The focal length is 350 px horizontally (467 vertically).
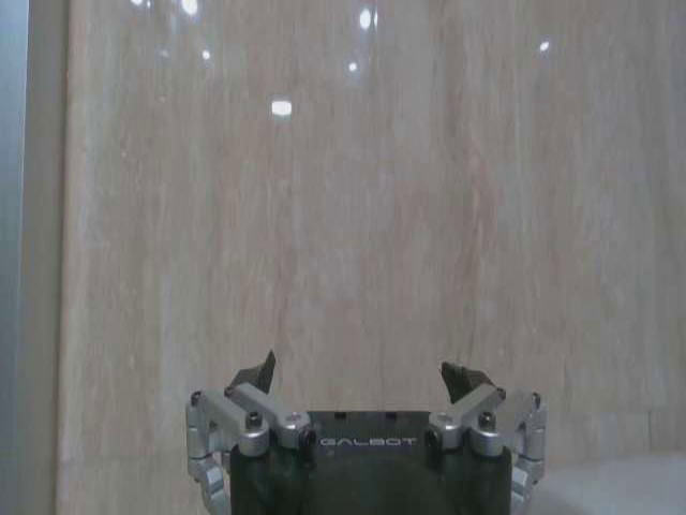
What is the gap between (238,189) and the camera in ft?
1.253

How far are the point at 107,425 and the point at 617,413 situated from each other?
0.607 meters

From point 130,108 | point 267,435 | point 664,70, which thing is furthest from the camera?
point 664,70

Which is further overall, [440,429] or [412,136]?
[412,136]

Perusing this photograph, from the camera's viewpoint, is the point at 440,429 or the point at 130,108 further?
the point at 130,108

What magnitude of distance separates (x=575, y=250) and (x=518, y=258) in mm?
82

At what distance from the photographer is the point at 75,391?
35.4cm

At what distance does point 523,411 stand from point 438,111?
1.075ft

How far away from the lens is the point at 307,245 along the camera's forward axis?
0.401 meters

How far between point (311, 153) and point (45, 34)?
0.258 m

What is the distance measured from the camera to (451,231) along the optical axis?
0.422 meters

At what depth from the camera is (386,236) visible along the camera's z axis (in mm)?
416

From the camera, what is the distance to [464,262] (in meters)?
0.427

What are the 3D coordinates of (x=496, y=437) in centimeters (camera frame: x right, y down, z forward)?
(5.2, 4.5, 12.0)

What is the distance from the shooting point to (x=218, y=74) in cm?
37.6

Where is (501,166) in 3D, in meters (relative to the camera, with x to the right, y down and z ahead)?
(0.187, -0.088, 0.419)

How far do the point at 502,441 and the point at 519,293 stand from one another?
0.356 m

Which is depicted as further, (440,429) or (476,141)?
(476,141)

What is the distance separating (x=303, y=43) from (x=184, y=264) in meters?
0.222

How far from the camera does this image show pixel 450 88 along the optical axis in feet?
1.342

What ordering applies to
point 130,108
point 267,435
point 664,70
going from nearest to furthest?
point 267,435, point 130,108, point 664,70

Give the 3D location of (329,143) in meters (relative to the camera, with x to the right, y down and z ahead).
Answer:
(-0.019, -0.102, 0.395)

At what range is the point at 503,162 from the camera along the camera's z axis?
42.0 centimetres
